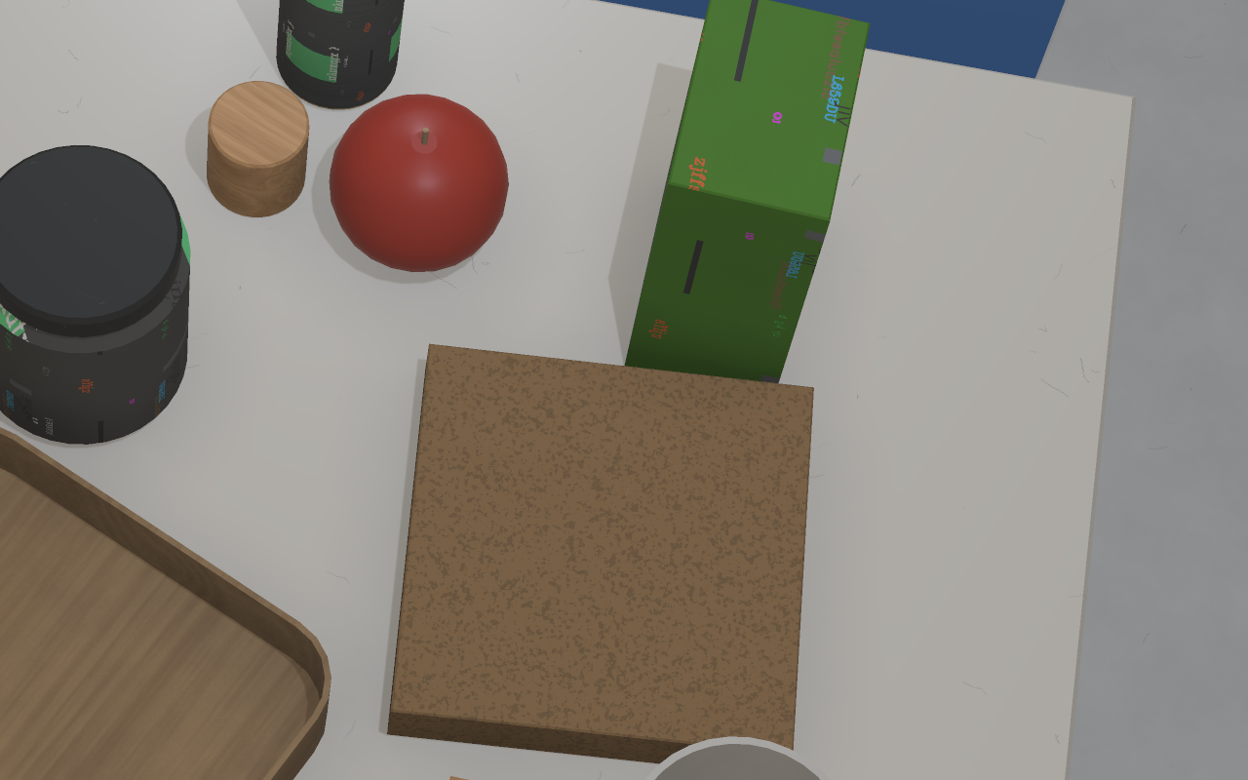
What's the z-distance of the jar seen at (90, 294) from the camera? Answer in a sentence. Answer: The z-distance from the camera to the jar seen at (90, 294) is 5.4 ft.
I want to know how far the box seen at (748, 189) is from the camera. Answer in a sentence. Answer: In this image, the depth of the box seen at (748, 189) is roughly 5.3 ft.
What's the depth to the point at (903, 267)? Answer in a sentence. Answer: In this image, the depth of the point at (903, 267) is roughly 5.9 ft.
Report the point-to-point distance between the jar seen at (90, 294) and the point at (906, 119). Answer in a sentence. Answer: Between the jar seen at (90, 294) and the point at (906, 119), the distance is 1.3 ft.
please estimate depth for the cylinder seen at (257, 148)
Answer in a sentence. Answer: The camera sees the cylinder seen at (257, 148) at a depth of 5.7 ft.
